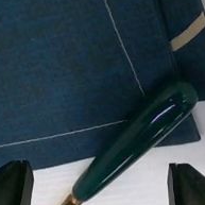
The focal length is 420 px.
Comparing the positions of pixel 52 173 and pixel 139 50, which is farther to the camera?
pixel 52 173

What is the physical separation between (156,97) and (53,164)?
6.5 cm

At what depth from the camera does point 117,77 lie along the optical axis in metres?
0.17

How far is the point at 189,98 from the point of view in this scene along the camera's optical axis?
15.8 centimetres

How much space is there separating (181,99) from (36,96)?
6.2cm

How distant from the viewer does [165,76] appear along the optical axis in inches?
6.38

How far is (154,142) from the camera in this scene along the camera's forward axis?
17.0cm

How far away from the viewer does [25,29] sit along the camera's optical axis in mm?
163

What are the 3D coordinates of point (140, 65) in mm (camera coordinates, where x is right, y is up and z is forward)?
(15, 14, 162)

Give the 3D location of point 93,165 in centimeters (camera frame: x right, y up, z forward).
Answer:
(-0.4, -2.8, 18.7)

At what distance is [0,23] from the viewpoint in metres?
0.16

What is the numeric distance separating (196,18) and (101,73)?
4.3cm

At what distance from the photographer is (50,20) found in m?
0.16

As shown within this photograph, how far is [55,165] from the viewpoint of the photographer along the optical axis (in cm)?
19.9

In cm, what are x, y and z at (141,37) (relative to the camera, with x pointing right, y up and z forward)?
(1.5, 2.4, 15.6)

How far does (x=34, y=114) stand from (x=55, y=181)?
0.04 metres

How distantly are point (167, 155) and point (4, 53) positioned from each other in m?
0.08

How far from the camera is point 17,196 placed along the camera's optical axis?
141 millimetres

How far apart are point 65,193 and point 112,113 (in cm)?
6.0
